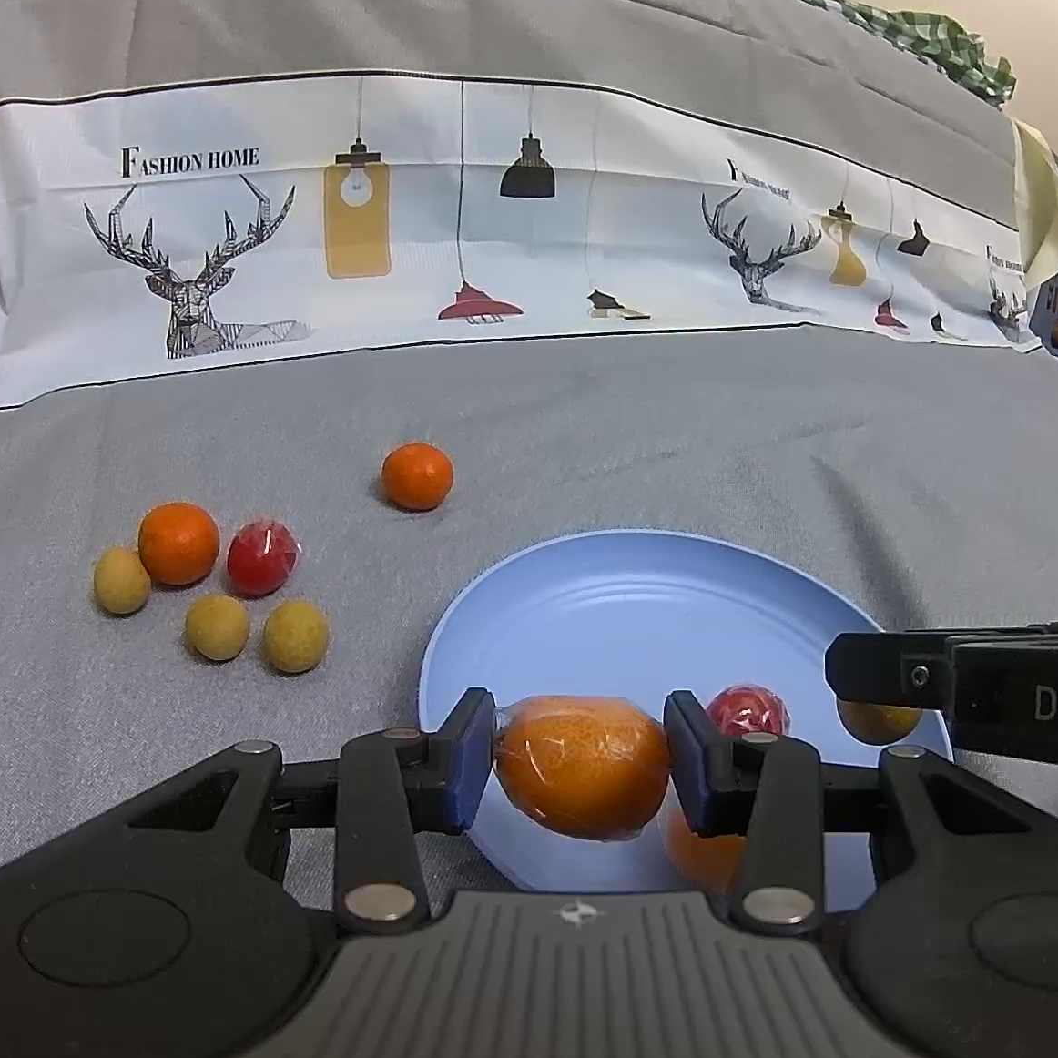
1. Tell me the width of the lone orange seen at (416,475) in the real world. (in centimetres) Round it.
I'd say 4 centimetres.
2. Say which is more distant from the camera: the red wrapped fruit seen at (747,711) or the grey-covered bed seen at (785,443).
The grey-covered bed.
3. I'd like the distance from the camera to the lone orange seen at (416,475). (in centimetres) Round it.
The lone orange seen at (416,475) sits about 34 centimetres away.
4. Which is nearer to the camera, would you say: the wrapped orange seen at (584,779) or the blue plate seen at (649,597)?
The wrapped orange is closer.
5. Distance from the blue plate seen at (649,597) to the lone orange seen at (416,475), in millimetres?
I'd say 134 millimetres.
